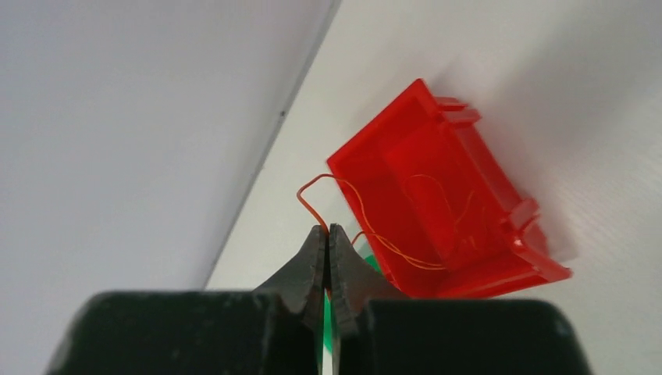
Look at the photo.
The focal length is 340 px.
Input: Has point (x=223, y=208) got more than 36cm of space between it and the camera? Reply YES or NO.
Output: YES
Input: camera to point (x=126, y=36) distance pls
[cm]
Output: 29.9cm
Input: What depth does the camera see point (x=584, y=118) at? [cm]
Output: 24.8cm
